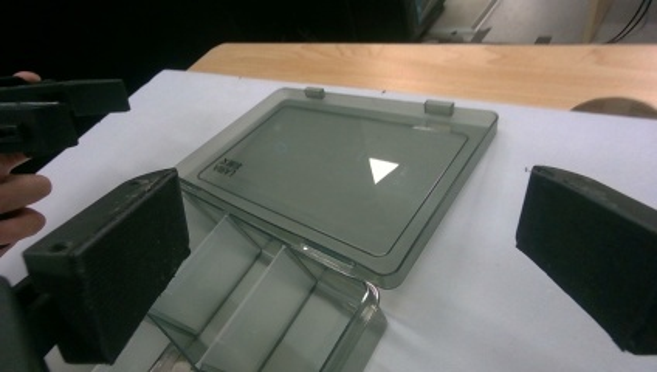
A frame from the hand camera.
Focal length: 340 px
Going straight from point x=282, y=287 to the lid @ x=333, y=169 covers 10 cm.
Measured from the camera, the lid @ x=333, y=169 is 24 cm away.
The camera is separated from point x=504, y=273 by 16 cm.
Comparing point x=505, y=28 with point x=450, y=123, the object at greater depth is point x=505, y=28.
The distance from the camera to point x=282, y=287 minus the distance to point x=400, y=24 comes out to -117 cm.
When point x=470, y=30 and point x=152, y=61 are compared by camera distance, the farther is point x=470, y=30.
